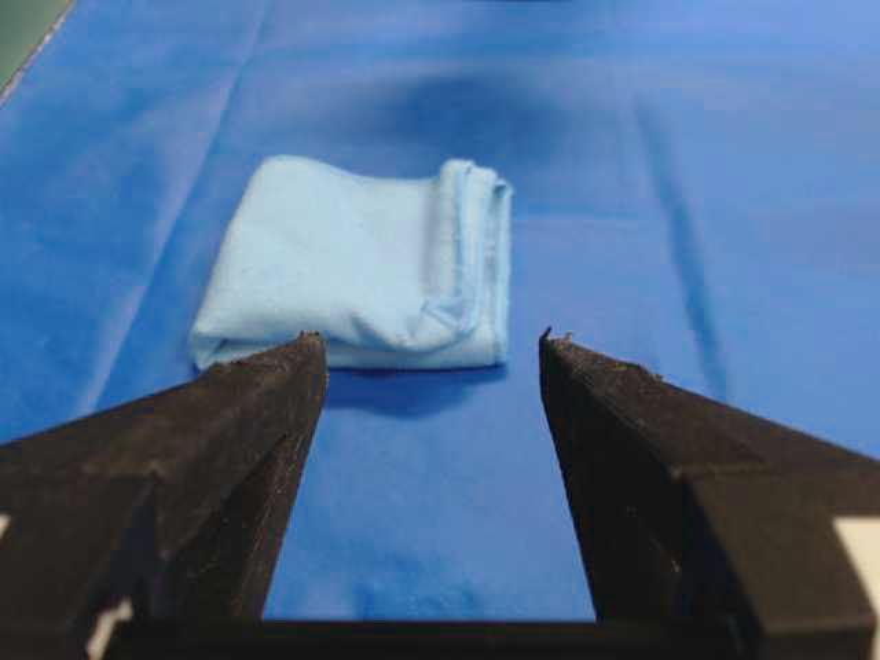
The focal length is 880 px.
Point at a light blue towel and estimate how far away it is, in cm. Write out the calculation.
Pixel: (392, 267)
Opposite edges: (216, 261), (509, 266)
Size in pixels = sqrt((509 - 216)**2 + (266 - 261)**2) = 293 px
Physical size ~ 14.7 cm
Depth = focal length * physical size / size in pixels = 880 * 14.7 / 293 = 44.2 cm
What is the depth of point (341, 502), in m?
0.354
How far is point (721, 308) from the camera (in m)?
0.423
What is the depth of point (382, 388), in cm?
39.8
